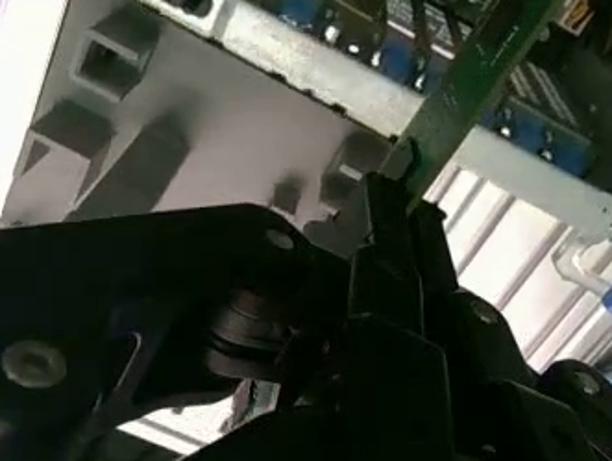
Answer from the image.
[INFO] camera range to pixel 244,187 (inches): 18.0
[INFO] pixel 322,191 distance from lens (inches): 17.2
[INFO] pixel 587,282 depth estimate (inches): 12.4
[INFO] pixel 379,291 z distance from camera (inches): 4.5
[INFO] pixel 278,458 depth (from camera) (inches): 3.1
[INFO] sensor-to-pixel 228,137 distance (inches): 17.5
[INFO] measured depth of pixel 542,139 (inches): 11.6
